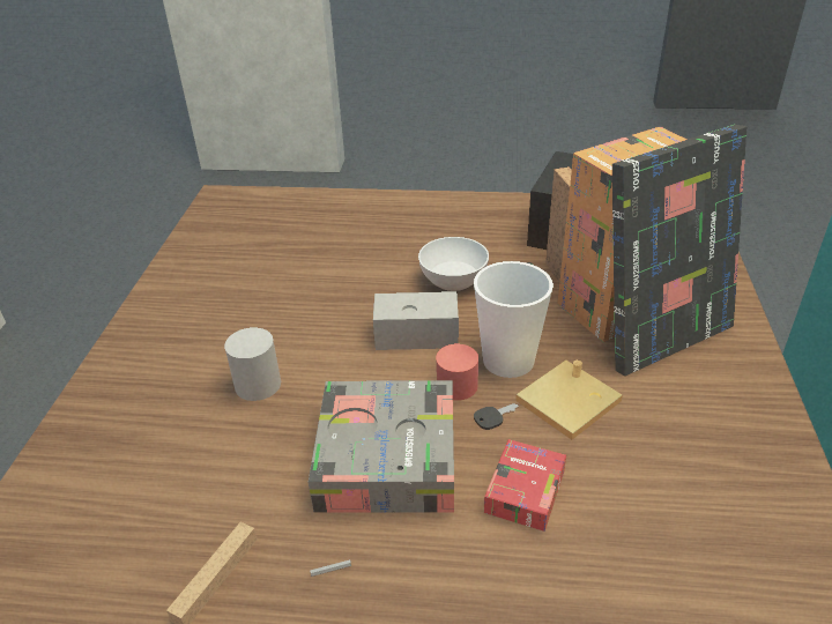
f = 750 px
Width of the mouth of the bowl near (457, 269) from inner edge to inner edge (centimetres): 7.9
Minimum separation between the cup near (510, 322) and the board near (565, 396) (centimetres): 1.8
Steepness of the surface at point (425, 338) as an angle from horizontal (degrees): 90
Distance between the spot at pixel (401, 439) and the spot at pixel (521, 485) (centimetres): 10.8
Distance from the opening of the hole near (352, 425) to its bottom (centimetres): 0.4
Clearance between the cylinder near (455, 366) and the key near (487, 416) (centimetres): 2.1
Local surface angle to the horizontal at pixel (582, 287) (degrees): 90
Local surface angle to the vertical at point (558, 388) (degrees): 90
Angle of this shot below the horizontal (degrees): 38
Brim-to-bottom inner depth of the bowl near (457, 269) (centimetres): 2.7
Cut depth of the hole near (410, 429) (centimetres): 0.4
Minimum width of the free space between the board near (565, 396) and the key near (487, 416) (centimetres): 0.5
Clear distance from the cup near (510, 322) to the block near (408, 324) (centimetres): 2.4
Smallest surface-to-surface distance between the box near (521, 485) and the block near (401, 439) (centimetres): 2.5
